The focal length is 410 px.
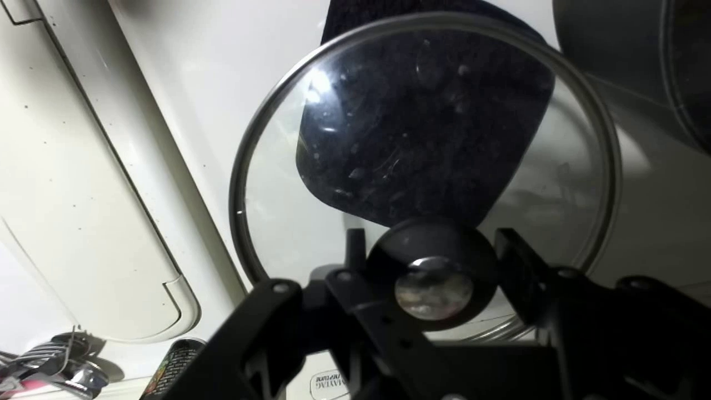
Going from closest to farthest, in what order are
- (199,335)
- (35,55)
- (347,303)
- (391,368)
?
1. (391,368)
2. (347,303)
3. (35,55)
4. (199,335)

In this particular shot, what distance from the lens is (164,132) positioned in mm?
292

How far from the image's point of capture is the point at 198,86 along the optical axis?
0.275 metres

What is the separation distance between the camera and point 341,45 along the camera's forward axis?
16.4cm

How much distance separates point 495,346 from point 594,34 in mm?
188

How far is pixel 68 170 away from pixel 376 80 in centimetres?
24.5

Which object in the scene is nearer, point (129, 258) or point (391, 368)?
point (391, 368)

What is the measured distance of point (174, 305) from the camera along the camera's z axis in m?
0.353

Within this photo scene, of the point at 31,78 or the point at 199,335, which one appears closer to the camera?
the point at 31,78

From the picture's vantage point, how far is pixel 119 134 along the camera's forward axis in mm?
285

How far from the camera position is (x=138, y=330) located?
14.50 inches

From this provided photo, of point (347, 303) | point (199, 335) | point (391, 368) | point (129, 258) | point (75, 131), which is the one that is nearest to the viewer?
point (391, 368)

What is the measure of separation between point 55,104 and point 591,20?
32.5 cm

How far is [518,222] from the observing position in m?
0.294

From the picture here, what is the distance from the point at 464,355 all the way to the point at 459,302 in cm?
6.5

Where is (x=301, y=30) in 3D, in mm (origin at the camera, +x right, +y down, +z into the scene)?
(-35, -108, 258)

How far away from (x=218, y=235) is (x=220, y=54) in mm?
146

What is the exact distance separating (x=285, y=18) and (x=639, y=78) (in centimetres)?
19.4

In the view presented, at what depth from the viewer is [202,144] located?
0.968 ft

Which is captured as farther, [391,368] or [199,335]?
[199,335]

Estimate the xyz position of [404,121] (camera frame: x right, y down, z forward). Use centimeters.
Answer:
(2.2, -3.7, 18.9)

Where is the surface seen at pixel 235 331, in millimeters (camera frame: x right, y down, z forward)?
(-29, 31, 98)

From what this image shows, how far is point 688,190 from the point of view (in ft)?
1.033
